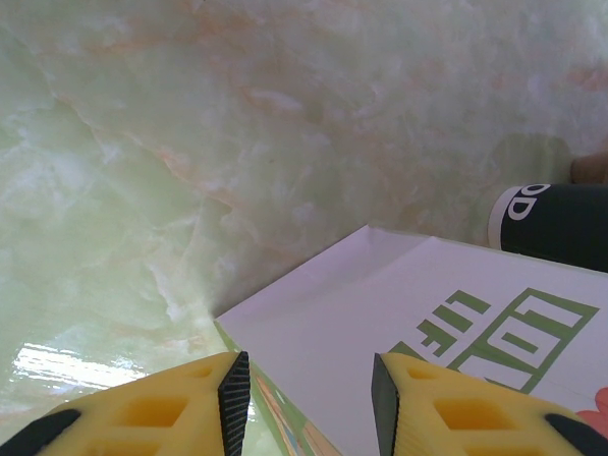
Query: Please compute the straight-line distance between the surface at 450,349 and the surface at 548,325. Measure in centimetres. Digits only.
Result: 3.6
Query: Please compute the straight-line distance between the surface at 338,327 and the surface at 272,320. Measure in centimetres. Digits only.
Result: 3.6
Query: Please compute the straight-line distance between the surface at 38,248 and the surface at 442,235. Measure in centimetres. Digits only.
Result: 24.0
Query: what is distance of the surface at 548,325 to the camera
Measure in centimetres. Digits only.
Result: 14.4
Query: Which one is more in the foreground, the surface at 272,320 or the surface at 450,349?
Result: surface at 450,349
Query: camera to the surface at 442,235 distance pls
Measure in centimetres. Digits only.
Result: 28.4
